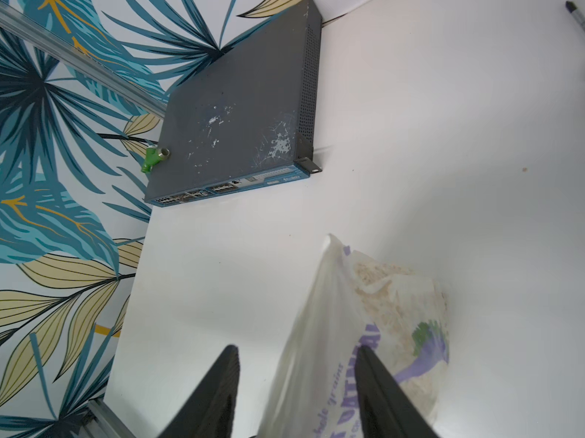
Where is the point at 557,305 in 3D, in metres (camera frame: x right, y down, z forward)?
(0.205, 0.063, 0.190)

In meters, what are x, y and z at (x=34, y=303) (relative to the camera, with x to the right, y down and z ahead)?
(-0.544, 0.167, 0.535)

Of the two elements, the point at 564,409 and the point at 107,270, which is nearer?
the point at 564,409

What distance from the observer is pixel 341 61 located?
15.34 inches

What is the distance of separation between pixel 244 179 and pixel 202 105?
0.238m

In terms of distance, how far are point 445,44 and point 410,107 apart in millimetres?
78

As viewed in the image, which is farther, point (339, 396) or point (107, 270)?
point (107, 270)

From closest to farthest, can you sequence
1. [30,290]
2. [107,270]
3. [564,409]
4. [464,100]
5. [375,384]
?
1. [375,384]
2. [564,409]
3. [464,100]
4. [30,290]
5. [107,270]

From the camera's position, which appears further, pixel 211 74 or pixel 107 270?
pixel 107 270

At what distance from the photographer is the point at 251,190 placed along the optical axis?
440 millimetres

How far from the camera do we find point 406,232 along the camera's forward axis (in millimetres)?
269

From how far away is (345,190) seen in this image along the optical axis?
32.8cm

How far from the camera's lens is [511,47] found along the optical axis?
251mm

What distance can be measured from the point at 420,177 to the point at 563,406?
20.2 centimetres

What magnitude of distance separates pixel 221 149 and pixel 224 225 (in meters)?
0.128

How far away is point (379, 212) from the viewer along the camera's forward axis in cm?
29.3

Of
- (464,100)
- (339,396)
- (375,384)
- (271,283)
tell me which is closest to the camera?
(375,384)

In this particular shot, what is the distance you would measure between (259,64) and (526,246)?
44.4cm

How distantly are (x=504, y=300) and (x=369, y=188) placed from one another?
163 millimetres

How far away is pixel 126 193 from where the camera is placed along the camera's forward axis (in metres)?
0.682

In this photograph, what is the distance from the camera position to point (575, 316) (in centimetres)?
18.3

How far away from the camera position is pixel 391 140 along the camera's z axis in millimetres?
305

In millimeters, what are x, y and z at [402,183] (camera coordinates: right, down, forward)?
(127, -39, 285)
